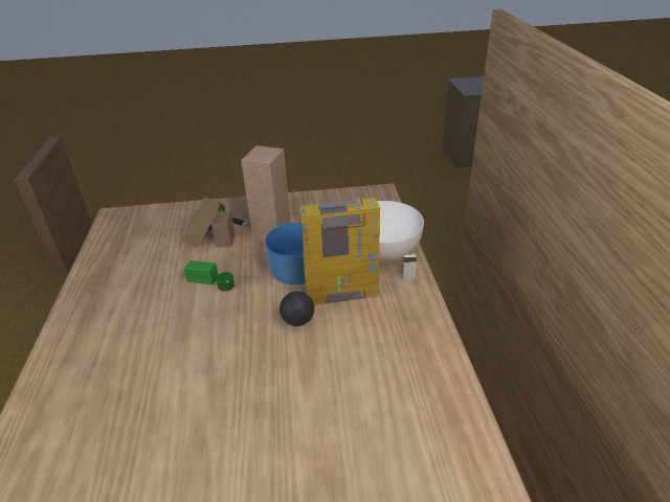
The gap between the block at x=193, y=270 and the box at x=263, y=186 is 0.17 meters.
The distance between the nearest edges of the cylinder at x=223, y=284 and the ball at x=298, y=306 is 0.14 meters.
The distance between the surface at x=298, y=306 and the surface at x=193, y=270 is 0.28 meters.
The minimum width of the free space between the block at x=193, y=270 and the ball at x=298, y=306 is 0.19 meters.
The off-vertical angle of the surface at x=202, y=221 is 0°.
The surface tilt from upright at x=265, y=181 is 0°.
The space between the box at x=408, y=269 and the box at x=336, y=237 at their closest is 0.06 meters.
